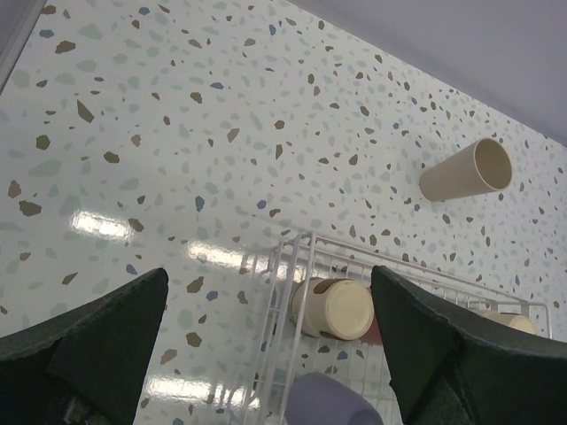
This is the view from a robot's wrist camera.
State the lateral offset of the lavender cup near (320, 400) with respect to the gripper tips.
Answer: right: 4 cm
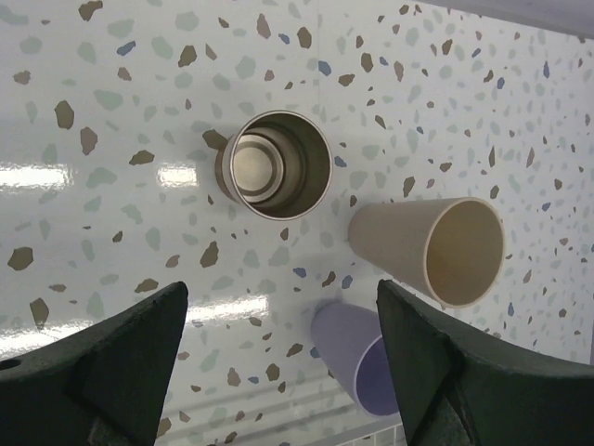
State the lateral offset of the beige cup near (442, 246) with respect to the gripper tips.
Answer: right: 14 cm
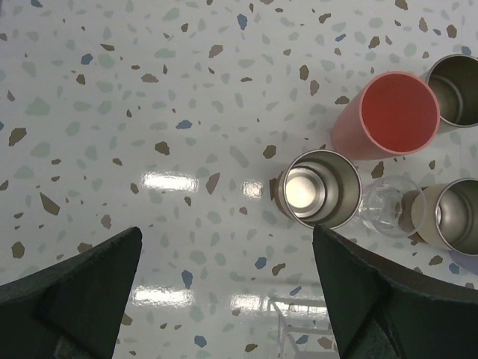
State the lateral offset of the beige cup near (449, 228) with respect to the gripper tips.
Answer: right: 26 cm
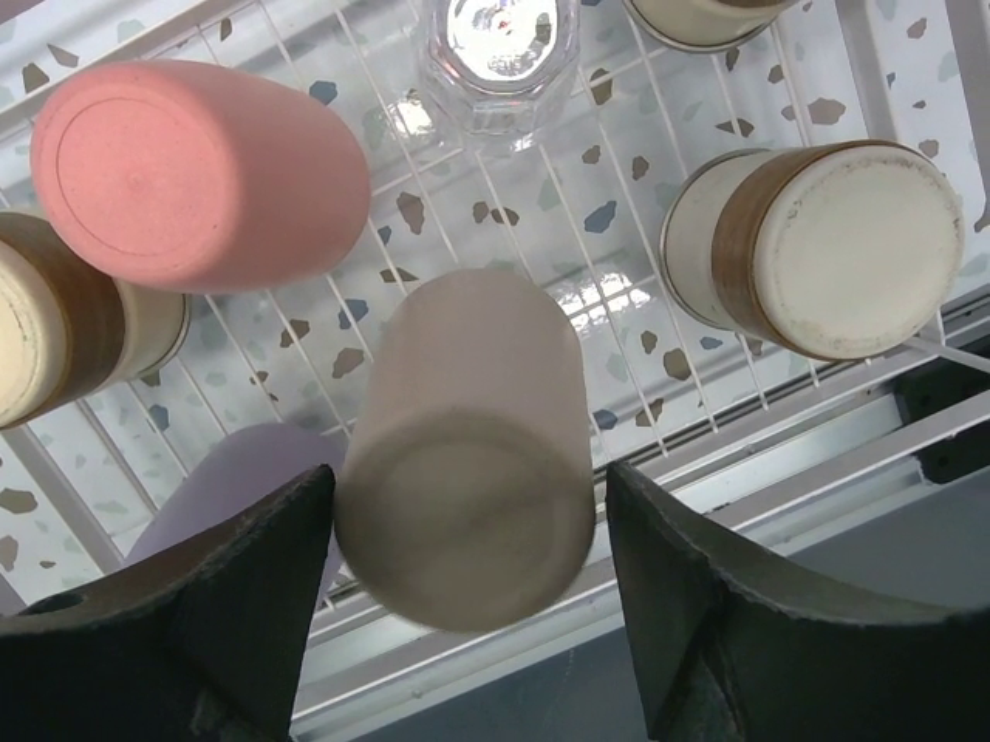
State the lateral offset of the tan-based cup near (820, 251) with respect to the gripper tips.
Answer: right: 10 cm
